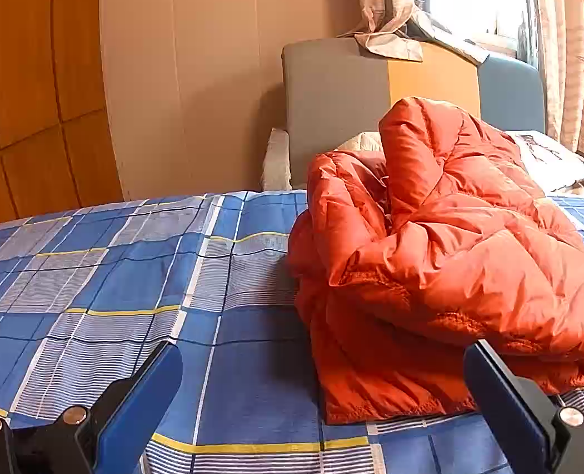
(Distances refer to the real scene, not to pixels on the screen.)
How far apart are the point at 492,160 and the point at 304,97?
97.1 centimetres

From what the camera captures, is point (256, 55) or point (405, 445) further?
point (256, 55)

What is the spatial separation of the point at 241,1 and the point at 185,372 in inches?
59.82

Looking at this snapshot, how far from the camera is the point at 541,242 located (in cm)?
21.1

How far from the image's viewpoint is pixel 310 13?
1262mm

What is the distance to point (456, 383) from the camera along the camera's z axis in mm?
211

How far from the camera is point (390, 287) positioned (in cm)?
19.2

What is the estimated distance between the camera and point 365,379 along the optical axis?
0.230m

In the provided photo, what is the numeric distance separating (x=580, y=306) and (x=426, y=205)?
14.6 centimetres

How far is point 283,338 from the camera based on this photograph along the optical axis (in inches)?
12.46

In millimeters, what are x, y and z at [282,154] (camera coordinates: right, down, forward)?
(-28, -230, 940)

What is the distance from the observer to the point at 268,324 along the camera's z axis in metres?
0.333

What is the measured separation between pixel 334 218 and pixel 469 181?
0.128 meters

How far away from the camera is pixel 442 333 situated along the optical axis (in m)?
0.191

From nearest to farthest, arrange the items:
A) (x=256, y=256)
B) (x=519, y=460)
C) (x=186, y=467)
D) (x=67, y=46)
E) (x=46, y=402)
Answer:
(x=519, y=460), (x=186, y=467), (x=46, y=402), (x=256, y=256), (x=67, y=46)

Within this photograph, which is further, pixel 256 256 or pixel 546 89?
pixel 546 89

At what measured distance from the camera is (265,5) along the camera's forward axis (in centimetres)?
125.7

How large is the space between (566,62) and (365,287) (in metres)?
1.754

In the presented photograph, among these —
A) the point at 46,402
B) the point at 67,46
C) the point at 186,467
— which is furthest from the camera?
the point at 67,46

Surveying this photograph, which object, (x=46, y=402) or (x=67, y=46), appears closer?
(x=46, y=402)

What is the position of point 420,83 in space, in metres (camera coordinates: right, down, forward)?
(0.477, -0.593, 1.150)

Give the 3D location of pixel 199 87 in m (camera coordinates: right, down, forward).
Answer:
(-0.434, -0.687, 1.439)

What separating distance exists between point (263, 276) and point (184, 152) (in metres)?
1.357
